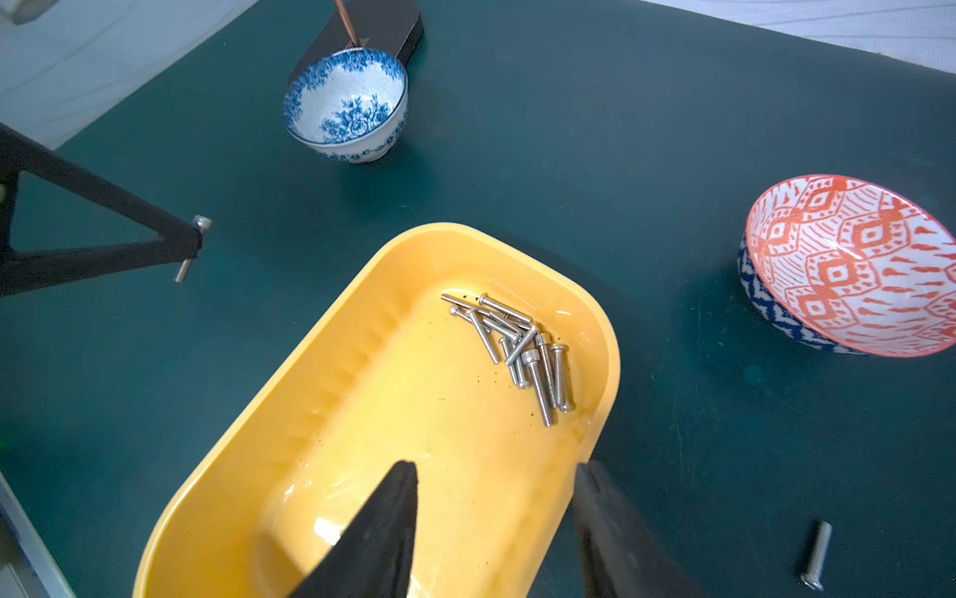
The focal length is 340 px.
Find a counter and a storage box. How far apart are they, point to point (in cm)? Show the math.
Counter: pixel (568, 155), depth ≈ 33.9 cm
Storage box: pixel (373, 404), depth ≈ 24.6 cm
Difference in the image plane ≈ 26.5 cm
Depth difference = 33.9 − 24.6 = 9.3 cm
Straight-line distance = √(difference in the image plane² + depth difference²) = √(26.5² + 9.3²) = 28.1 cm
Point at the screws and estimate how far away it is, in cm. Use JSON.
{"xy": [517, 346], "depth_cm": 24.7}
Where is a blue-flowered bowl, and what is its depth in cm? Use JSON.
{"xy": [347, 103], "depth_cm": 35.0}
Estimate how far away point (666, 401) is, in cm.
23.2
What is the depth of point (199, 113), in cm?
41.8
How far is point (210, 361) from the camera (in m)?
0.271
